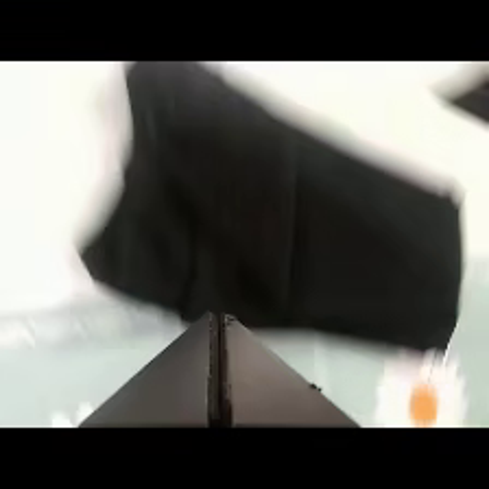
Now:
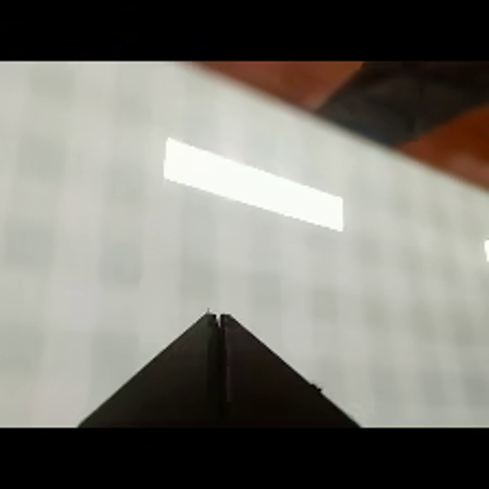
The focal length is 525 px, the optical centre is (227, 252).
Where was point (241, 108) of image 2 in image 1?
out of view
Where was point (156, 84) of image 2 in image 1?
out of view
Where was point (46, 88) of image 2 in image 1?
out of view
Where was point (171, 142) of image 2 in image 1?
out of view
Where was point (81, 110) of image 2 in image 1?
out of view
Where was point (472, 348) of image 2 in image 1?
out of view
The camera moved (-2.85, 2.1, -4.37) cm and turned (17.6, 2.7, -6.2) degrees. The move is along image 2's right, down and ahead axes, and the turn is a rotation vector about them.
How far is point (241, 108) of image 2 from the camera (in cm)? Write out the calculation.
Match in image 1: out of view, so can't triangulate
Depth: about 57.4 cm
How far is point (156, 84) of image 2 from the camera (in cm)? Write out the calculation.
Match in image 1: out of view, so can't triangulate
Depth: about 53.1 cm
